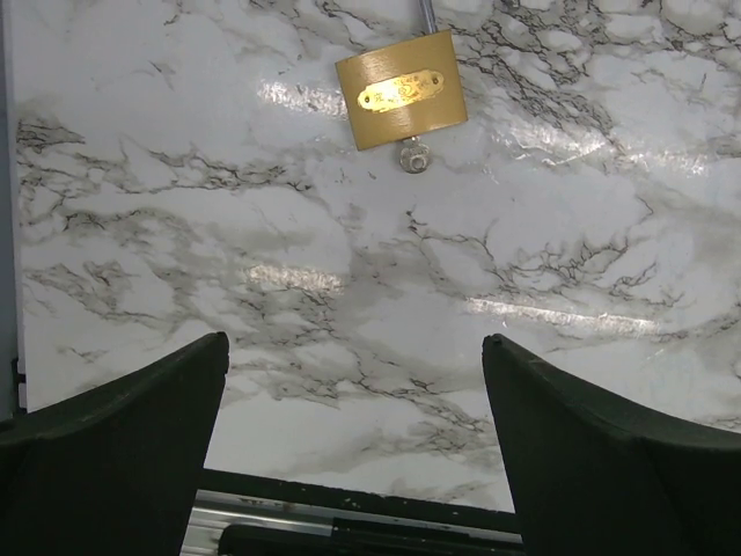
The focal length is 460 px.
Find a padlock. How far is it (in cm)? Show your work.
Pixel: (402, 92)
Edge pixels: (350, 121), (462, 92)
Apparent size = √((462 − 350)² + (121 − 92)²) = 116 px
True size ≈ 6.6 cm
Depth = focal length × true size / apparent size = 460 × 6.6 / 116 = 26.2 cm
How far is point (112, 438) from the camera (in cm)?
8.5
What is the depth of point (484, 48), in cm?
26.3
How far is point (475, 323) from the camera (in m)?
0.31
